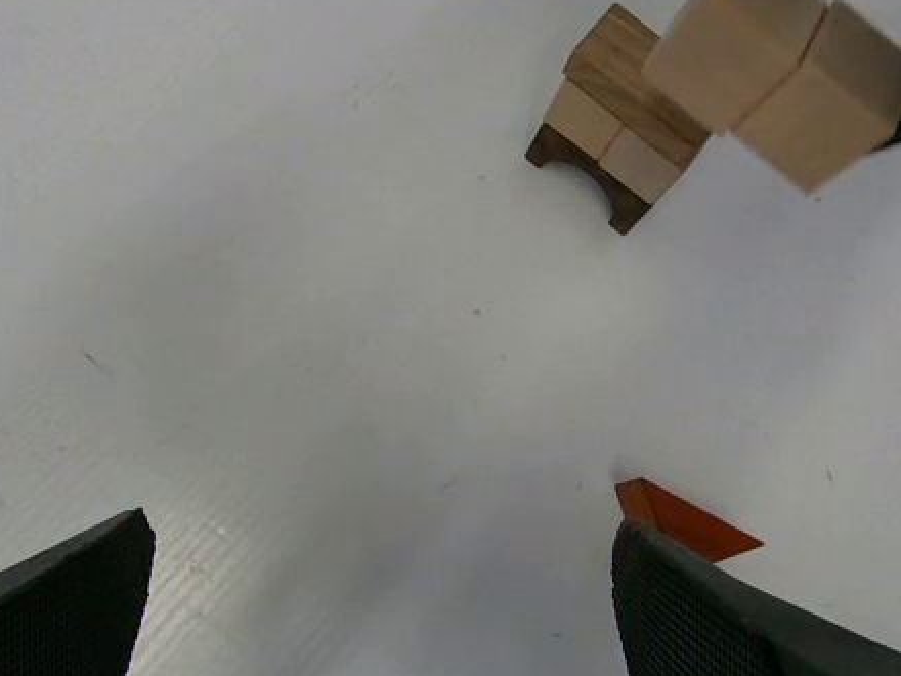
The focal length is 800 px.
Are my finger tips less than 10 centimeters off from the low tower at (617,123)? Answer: No.
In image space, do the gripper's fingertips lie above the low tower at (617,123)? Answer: No.
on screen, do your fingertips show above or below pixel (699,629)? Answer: Above.
